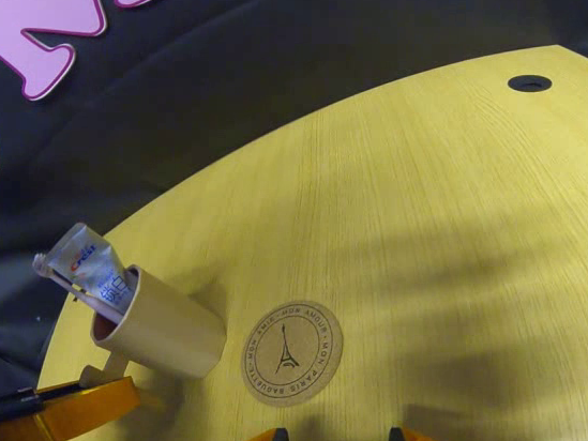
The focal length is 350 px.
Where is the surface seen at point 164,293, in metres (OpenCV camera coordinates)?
(-0.107, 0.063, 0.261)

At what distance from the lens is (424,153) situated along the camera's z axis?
0.32m

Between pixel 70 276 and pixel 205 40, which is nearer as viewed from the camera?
pixel 70 276

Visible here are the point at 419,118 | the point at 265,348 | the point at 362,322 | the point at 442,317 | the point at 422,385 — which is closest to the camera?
the point at 422,385

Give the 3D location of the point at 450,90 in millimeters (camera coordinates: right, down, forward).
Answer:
(190, -200, 383)

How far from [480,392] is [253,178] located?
0.41m

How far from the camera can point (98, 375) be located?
0.723 ft

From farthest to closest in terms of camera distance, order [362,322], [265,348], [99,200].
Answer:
[99,200] → [265,348] → [362,322]

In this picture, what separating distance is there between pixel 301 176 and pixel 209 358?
25.4cm

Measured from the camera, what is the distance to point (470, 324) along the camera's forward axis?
17.7 centimetres

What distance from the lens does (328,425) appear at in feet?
0.59

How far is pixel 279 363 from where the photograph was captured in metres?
0.23

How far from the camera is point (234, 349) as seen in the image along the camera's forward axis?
10.87 inches

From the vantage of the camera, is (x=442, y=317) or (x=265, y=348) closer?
(x=442, y=317)

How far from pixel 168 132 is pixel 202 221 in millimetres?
190

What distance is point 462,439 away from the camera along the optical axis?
0.425ft

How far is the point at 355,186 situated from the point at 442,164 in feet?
0.30

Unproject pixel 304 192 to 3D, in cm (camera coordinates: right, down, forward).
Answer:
(1.1, -3.6, 38.3)

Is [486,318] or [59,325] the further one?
[59,325]

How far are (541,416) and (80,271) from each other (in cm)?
32.4

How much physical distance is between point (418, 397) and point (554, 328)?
0.09m

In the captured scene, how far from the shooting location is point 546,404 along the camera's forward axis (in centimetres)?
11.7

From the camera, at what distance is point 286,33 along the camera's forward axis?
400mm
